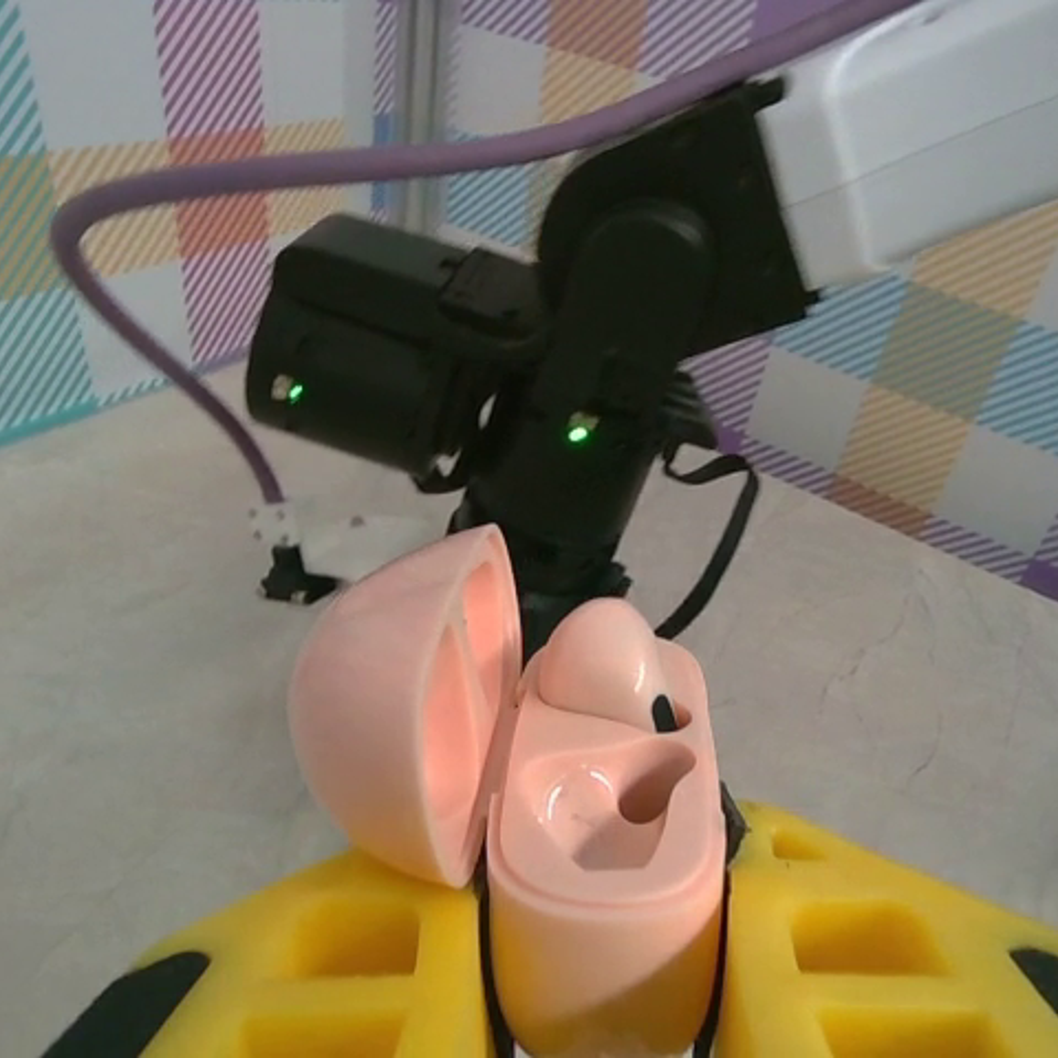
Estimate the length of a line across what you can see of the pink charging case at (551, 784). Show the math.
Real span: about 4.4 cm
Opposite edges: (375, 573), (714, 980)
Span in pixels = sqrt((714 - 375)^2 + (980 - 573)^2) = 530 px
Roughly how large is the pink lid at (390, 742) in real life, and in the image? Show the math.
Real span: about 2.8 cm
Opposite edges: (367, 851), (434, 545)
Span in pixels = sqrt((434 - 367)^2 + (851 - 545)^2) = 313 px
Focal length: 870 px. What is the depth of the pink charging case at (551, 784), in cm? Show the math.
Depth = focal length * real span / span in pixels = 870 * 4.4 / 530 = 7.2 cm
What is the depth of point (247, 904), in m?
0.067
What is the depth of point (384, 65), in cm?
76.4
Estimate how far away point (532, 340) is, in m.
0.242
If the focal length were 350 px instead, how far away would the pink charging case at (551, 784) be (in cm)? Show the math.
Depth = focal length * real span / span in pixels = 350 * 4.4 / 530 = 2.9 cm
